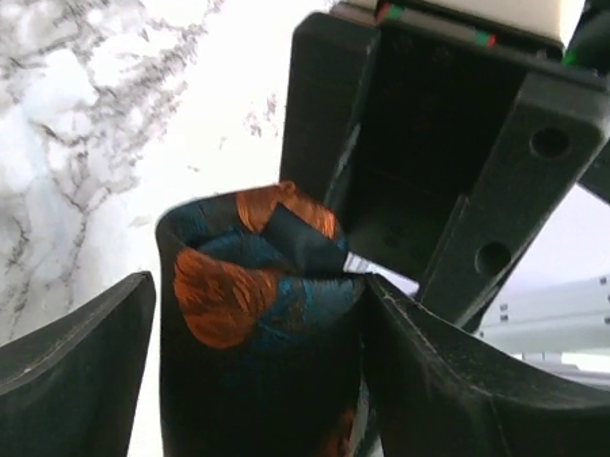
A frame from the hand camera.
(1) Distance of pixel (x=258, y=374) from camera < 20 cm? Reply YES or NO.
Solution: YES.
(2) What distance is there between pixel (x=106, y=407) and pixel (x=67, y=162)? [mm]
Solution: Approx. 172 mm.
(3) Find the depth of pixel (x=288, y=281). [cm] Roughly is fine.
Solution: Approx. 11 cm.
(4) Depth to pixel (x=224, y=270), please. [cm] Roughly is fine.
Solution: Approx. 10 cm.
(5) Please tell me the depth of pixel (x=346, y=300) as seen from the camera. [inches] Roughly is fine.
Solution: Approx. 5 in.
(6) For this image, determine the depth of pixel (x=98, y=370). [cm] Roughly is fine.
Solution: Approx. 8 cm.
